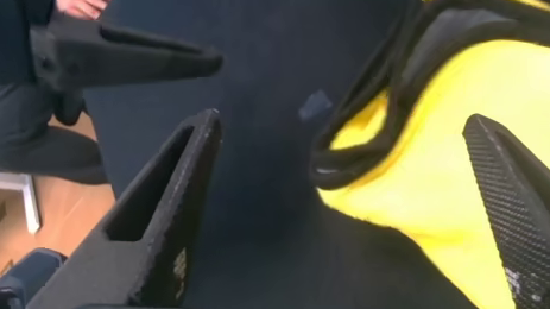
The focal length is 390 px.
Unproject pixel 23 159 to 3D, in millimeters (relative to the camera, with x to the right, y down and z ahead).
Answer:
(-657, 13, 1065)

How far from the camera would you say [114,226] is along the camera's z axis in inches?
3.40

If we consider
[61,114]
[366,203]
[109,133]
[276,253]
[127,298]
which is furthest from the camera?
[61,114]

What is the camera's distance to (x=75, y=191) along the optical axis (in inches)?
72.52

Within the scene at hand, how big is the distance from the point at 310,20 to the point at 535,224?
0.268 metres

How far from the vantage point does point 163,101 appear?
0.402 m

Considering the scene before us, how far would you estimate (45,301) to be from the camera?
0.232 feet

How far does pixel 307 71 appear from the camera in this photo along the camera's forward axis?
0.306 metres

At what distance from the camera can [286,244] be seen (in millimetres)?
280

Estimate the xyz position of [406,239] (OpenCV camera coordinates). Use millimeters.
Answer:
(81, 52, 231)

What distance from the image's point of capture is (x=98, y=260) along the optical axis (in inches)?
3.05

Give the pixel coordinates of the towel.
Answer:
(549, 128)

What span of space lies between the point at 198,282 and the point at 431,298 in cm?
18.3

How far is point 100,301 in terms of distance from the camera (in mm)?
70

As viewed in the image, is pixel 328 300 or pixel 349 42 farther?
pixel 349 42

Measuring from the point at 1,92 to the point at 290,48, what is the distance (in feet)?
3.117

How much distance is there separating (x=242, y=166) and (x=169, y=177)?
0.720 ft

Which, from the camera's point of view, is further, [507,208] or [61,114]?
[61,114]
